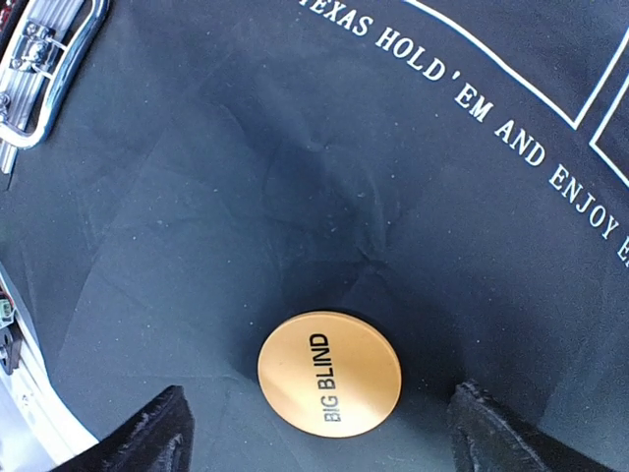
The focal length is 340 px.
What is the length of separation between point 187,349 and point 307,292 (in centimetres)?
5.9

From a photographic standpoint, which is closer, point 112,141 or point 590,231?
point 590,231

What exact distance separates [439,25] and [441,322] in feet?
0.300

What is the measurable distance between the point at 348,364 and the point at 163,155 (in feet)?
0.329

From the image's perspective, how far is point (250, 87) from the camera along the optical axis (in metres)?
0.104

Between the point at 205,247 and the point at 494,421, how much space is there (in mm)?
106

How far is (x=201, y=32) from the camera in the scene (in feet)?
0.354

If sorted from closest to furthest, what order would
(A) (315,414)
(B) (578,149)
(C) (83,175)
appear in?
1. (B) (578,149)
2. (A) (315,414)
3. (C) (83,175)

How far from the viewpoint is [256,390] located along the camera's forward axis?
0.115 metres

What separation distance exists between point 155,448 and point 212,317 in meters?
0.054

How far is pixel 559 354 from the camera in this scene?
0.083 m

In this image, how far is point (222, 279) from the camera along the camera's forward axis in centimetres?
11.4

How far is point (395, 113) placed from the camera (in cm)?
9.2

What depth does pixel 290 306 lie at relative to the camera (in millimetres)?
107

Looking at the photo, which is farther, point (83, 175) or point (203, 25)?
point (83, 175)

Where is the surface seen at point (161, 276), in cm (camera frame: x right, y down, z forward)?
(-6.1, 1.7, 12.2)

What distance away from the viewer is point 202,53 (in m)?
0.109

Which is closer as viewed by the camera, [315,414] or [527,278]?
[527,278]

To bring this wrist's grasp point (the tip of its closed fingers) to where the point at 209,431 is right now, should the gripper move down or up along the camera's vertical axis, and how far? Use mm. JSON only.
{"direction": "down", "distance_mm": 34}

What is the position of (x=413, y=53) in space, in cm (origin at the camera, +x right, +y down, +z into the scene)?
(2.9, -5.4, 8.8)

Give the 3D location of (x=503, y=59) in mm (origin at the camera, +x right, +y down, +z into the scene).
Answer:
(56, -52, 81)

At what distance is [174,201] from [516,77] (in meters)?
0.123

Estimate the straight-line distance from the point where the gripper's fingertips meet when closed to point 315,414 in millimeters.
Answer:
16

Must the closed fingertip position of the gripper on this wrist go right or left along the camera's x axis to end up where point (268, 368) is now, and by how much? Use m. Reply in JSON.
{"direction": "left", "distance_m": 0.018}

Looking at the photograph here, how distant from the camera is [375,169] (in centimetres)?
9.6

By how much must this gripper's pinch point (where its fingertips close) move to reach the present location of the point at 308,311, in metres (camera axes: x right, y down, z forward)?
(-0.004, -0.028, 0.013)

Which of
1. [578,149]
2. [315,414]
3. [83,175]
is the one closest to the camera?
[578,149]
